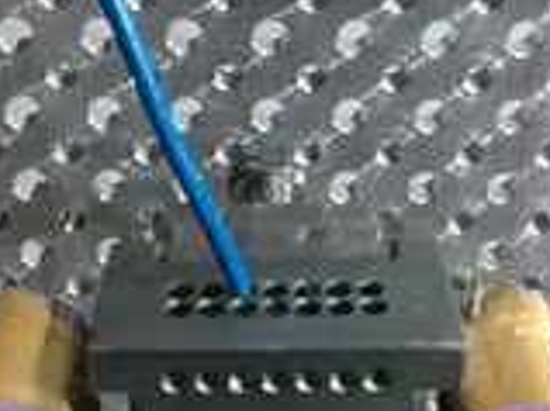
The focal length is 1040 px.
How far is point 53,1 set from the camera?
0.24 meters

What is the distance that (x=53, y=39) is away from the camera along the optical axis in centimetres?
24.4

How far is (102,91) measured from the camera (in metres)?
0.25

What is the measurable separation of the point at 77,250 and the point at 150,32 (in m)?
0.06

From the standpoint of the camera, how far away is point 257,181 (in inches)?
10.19

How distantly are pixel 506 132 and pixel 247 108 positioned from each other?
65 mm

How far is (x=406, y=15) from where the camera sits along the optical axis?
0.24 metres

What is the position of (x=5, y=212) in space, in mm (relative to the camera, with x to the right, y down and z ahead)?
(-69, 2, 265)

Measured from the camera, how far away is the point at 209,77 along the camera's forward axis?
0.822 feet

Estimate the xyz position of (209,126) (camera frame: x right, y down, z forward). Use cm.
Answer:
(-1.6, -2.0, 25.7)

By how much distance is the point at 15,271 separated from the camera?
0.27 meters

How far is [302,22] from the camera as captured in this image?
0.803 ft
